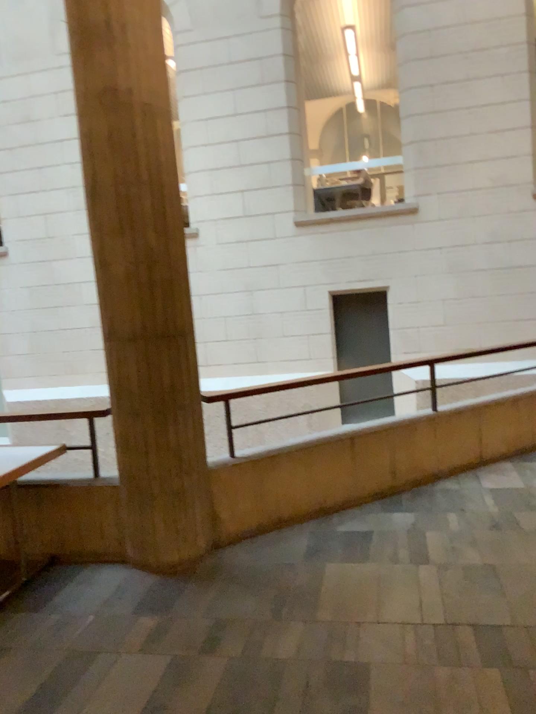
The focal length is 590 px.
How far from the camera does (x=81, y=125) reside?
3.29m

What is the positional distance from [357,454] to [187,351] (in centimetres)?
159

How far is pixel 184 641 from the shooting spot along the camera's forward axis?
271cm

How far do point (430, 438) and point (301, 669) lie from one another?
8.49ft

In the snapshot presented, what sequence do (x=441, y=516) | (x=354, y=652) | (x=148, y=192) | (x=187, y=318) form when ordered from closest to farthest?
(x=354, y=652) < (x=148, y=192) < (x=187, y=318) < (x=441, y=516)

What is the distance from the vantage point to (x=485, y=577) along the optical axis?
306cm

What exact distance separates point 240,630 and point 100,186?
2.43 m

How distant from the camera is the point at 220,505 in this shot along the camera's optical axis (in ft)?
12.4

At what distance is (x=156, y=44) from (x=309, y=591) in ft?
10.1

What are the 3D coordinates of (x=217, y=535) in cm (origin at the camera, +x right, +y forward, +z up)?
(-33, 376, -115)

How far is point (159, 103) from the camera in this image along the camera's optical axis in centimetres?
330

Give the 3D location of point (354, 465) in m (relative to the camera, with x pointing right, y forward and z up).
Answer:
(0.63, 4.33, -0.81)

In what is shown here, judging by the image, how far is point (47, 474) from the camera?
3.85m

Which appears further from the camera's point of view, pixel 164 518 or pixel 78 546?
pixel 78 546

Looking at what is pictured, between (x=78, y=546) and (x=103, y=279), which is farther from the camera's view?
(x=78, y=546)

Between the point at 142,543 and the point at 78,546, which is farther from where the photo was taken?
the point at 78,546

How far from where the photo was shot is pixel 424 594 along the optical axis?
116 inches

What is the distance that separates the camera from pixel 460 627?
8.68 feet

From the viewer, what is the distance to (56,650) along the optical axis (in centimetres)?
273

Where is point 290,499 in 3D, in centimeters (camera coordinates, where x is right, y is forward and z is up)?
(15, 406, -99)

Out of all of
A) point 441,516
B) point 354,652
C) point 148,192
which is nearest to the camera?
point 354,652

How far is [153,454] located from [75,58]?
7.40ft

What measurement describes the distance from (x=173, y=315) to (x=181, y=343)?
0.17 meters
